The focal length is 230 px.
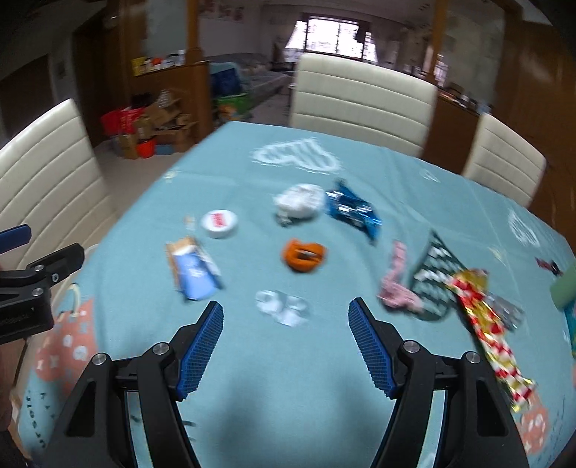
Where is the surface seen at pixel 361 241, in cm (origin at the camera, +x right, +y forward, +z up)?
(9.1, 27.4, -0.8)

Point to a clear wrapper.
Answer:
[284, 307]

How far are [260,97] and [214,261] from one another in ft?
11.932

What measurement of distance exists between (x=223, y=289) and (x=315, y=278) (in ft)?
0.308

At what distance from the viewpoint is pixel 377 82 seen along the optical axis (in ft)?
1.590

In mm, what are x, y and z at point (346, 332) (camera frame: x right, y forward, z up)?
(54, 193, -90)

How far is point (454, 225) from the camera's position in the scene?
0.316 metres

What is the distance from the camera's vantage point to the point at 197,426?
12.3 cm

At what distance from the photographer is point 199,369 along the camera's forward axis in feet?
0.245

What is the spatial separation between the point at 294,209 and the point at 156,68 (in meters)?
2.525

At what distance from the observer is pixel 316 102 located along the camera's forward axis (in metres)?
0.555

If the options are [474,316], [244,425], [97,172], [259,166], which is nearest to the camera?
[244,425]

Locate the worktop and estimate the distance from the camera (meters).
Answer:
(286,400), 0.148 meters

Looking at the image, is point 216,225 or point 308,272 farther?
point 216,225

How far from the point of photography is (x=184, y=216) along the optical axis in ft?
0.934

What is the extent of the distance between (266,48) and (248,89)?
317.9cm

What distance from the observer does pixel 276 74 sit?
3.878 m

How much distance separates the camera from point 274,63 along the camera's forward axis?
4.502m

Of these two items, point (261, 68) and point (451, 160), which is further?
point (261, 68)
